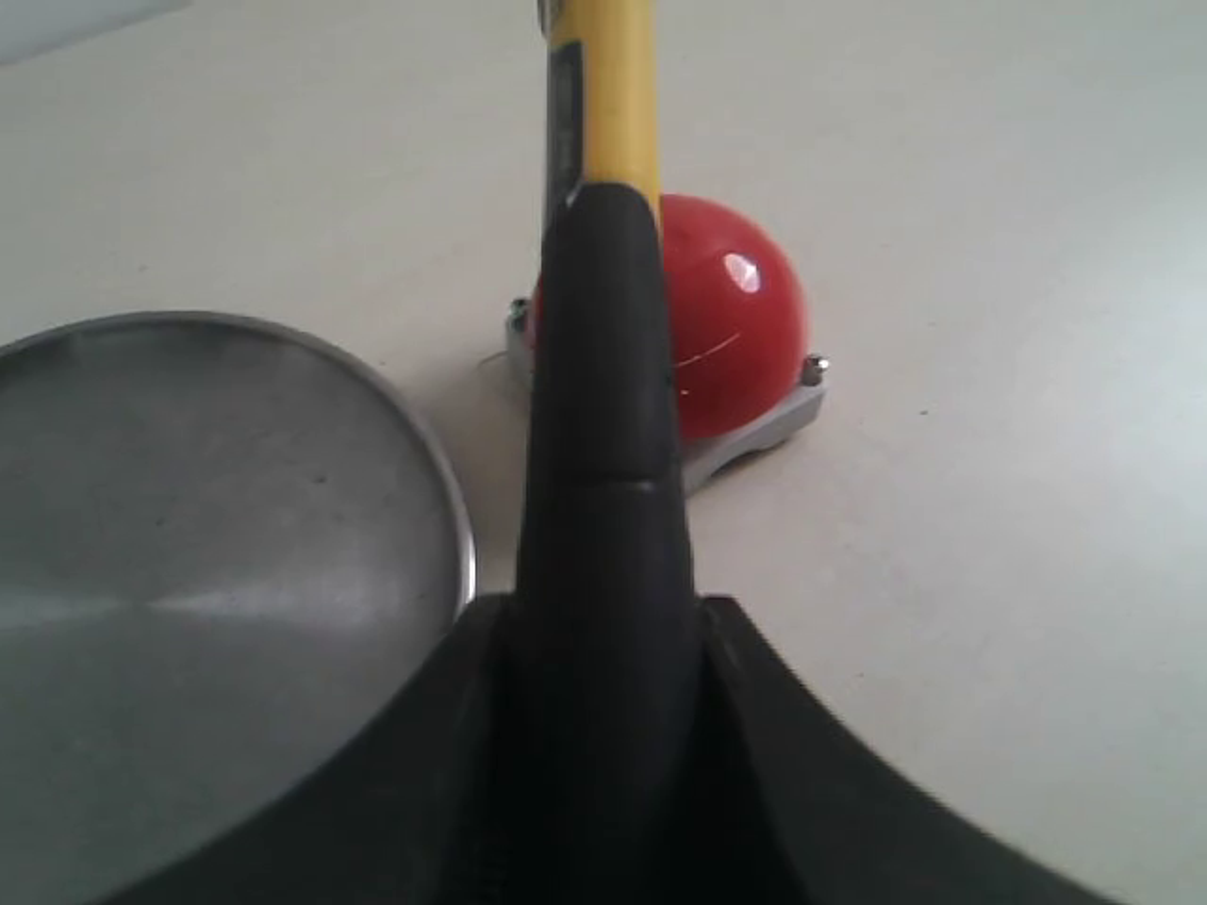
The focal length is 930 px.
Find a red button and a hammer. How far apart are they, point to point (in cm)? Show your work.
Red button: at (736, 321), depth ≈ 27.1 cm
Hammer: at (604, 378), depth ≈ 10.0 cm
Offset in the image plane ≈ 4.5 cm
Depth offset = 27.1 - 10.0 = 17.1 cm
Straight-line distance = √(offset in the image plane² + depth offset²) = √(4.5² + 17.1²) = 17.7 cm
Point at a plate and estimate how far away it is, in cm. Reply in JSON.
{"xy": [229, 491], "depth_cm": 30.3}
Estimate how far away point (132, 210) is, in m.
0.374
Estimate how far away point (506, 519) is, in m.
0.307
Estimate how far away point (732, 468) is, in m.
0.321
